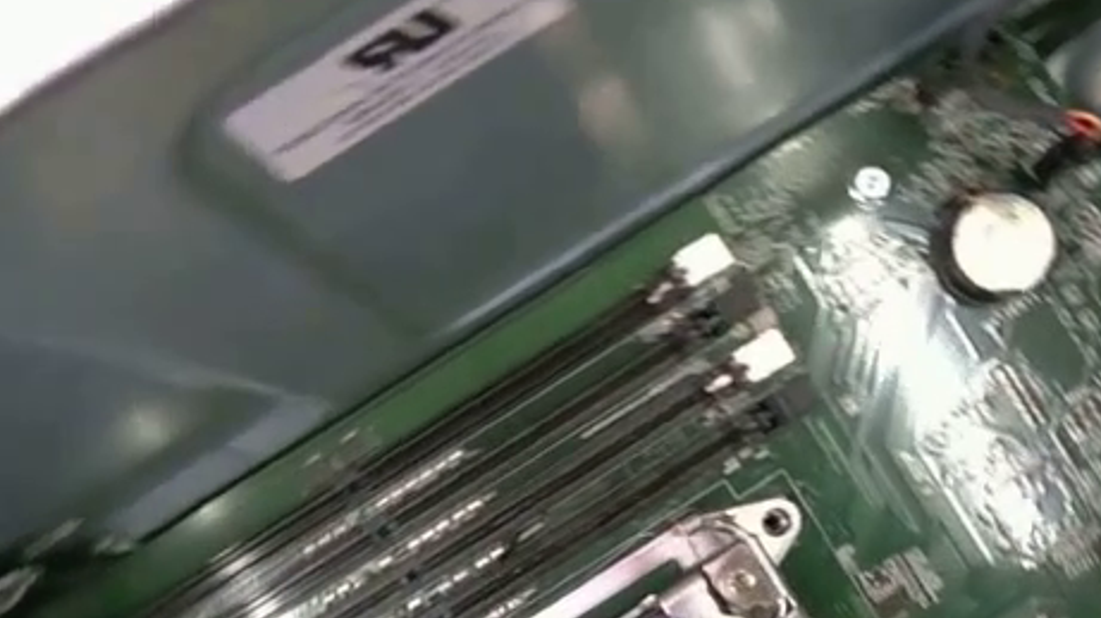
(1) For a two-finger grasp, how wide is the coin battery?
Solution: 2.2 cm
(2) please estimate depth for the coin battery
A. 11.6 cm
B. 18.2 cm
Solution: B.
